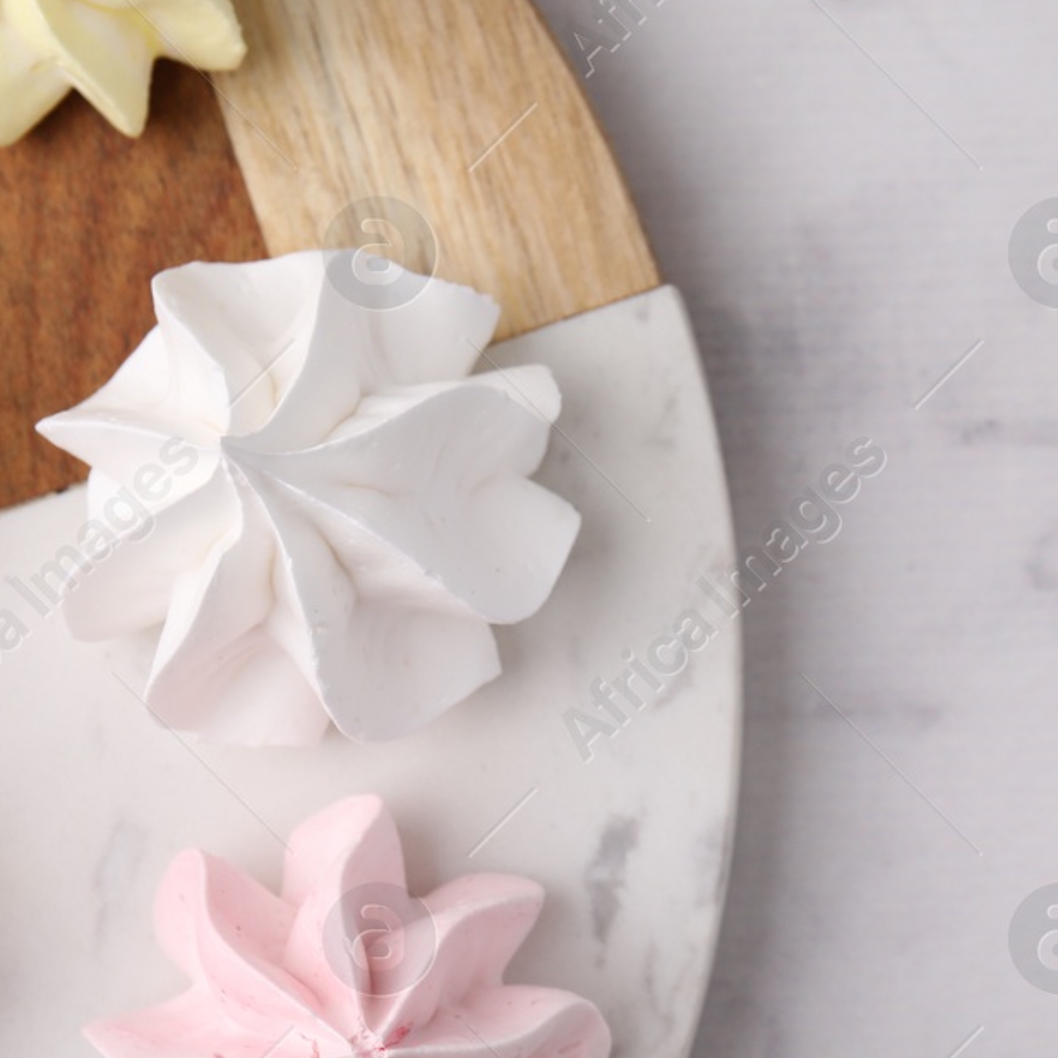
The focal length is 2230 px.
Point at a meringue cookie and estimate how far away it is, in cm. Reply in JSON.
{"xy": [312, 501], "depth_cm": 19.7}
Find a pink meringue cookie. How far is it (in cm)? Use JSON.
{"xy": [357, 1053], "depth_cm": 19.8}
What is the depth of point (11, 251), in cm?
21.4
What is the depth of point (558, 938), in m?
0.214
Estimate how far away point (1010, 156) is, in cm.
23.2
